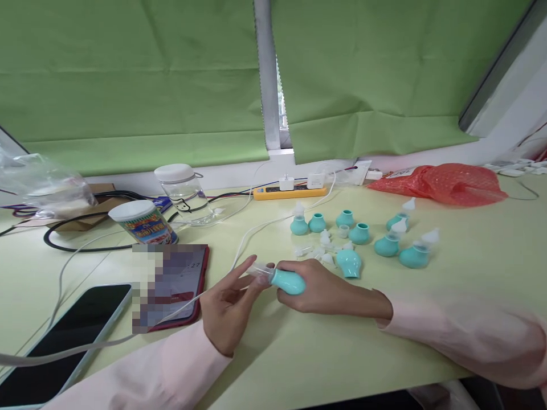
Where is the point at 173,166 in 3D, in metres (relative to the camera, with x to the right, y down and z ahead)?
(-0.194, -0.098, 0.356)

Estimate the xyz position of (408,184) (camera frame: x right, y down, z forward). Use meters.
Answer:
(0.375, -0.074, 0.500)

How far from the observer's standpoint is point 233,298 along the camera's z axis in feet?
0.70

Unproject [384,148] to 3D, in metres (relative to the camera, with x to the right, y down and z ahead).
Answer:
(0.356, -0.239, 0.578)

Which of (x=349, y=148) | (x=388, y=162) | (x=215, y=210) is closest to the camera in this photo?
(x=215, y=210)

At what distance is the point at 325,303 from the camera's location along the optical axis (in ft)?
0.61

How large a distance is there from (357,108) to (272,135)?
0.25m

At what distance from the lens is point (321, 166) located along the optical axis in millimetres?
594

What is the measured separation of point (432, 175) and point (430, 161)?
28.2 centimetres

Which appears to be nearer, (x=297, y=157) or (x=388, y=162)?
(x=297, y=157)

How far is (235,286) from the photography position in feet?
0.70

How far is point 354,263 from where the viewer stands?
0.944ft

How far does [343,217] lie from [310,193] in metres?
0.17

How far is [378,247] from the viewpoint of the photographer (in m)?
0.32

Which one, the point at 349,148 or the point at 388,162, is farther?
the point at 388,162

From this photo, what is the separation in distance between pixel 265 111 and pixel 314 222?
0.46 meters

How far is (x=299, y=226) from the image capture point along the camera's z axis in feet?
1.25

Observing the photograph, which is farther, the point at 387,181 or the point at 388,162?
the point at 388,162

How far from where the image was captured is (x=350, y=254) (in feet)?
0.99

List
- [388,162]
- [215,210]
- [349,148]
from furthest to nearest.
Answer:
[388,162]
[349,148]
[215,210]

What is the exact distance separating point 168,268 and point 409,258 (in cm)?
41.2

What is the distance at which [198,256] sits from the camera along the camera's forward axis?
1.112 ft

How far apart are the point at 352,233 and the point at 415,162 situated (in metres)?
0.53
